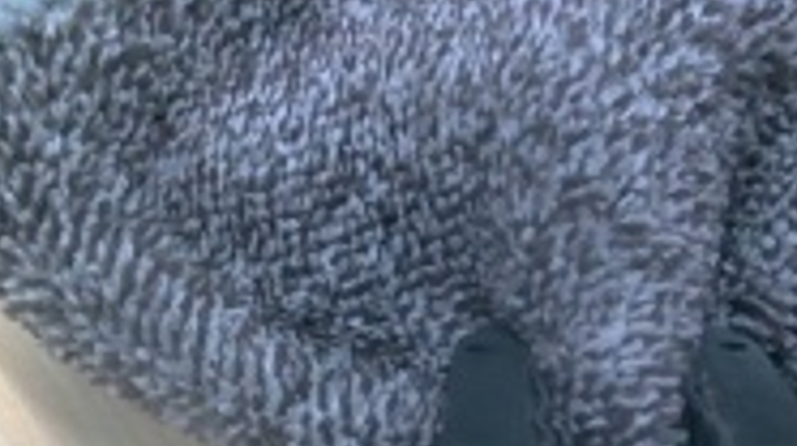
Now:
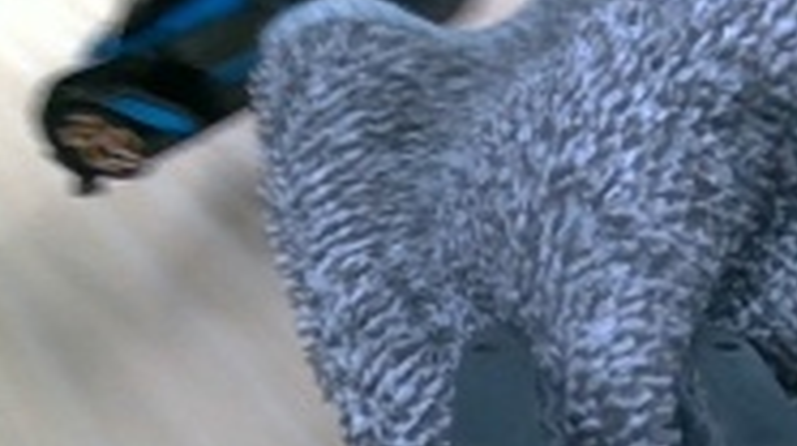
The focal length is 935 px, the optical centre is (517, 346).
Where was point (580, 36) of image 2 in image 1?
moved
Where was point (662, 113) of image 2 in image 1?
moved
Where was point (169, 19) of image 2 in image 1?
moved
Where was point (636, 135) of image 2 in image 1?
moved
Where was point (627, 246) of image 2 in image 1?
moved
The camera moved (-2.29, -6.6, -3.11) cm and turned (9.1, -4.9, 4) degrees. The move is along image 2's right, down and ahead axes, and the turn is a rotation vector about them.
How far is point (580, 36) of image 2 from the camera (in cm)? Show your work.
In image 1: it moved, so can't triangulate
Estimated depth ≈ 10.7 cm
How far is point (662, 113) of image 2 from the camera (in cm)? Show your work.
In image 1: it moved, so can't triangulate
Estimated depth ≈ 9.4 cm
